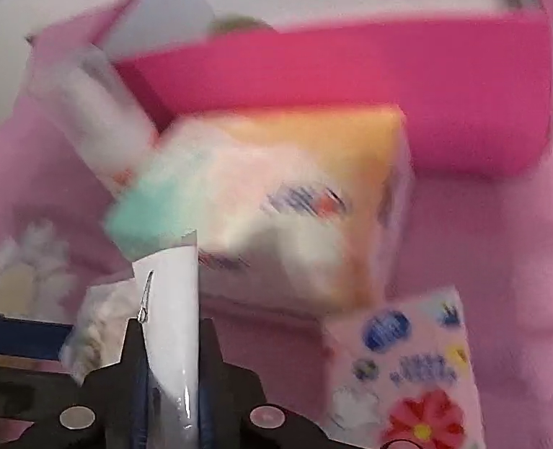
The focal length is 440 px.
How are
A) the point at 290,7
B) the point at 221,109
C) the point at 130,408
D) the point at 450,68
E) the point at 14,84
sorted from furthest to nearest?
the point at 14,84
the point at 290,7
the point at 221,109
the point at 450,68
the point at 130,408

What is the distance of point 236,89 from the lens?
0.708 feet

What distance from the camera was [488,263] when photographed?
182 mm

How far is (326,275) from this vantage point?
6.30 inches

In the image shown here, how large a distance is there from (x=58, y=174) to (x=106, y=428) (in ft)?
1.074

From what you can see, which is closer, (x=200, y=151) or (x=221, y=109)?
(x=200, y=151)

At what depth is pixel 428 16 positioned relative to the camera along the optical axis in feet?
0.482

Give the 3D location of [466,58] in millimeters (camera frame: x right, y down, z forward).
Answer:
(78, -62, 154)

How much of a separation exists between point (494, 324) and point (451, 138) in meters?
0.086

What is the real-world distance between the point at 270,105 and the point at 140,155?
73 millimetres

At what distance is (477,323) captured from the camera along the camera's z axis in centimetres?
16.8

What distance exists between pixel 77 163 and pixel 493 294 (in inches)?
12.76

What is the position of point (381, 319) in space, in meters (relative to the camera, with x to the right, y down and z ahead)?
(0.038, 0.034, 0.154)

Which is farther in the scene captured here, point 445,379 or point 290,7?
point 290,7

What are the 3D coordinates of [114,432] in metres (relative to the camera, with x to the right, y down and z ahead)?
(-0.028, 0.039, 0.072)

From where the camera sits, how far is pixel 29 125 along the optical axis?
452 mm

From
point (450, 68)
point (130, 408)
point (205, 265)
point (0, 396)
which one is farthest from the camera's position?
point (205, 265)

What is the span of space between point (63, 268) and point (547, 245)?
11.10 inches

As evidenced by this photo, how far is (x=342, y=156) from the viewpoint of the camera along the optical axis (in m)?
0.176

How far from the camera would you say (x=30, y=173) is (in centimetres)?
37.1

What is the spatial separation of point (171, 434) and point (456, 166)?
182 millimetres

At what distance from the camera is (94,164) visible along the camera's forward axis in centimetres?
22.3

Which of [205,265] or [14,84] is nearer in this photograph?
[205,265]
